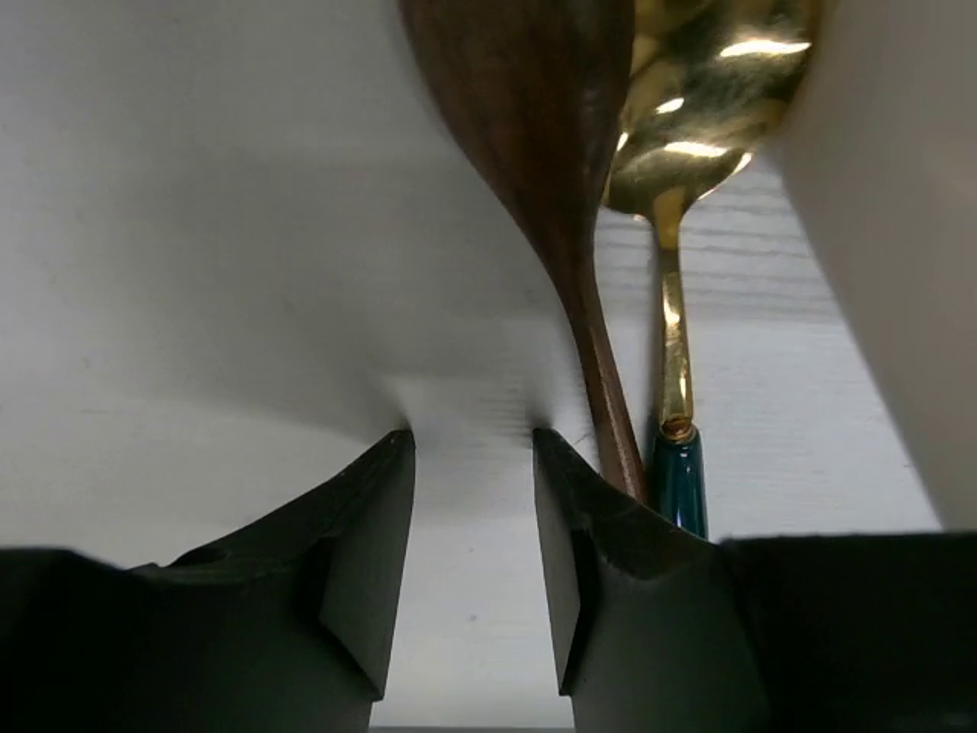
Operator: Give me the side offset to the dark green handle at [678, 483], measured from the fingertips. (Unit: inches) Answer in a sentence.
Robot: The lateral offset of the dark green handle at [678, 483] from the gripper fingertips is 2.0 inches right.
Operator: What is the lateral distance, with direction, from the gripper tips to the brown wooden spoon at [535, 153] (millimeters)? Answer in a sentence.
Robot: Lining my fingers up with the brown wooden spoon at [535, 153] takes a sideways move of 12 millimeters right.
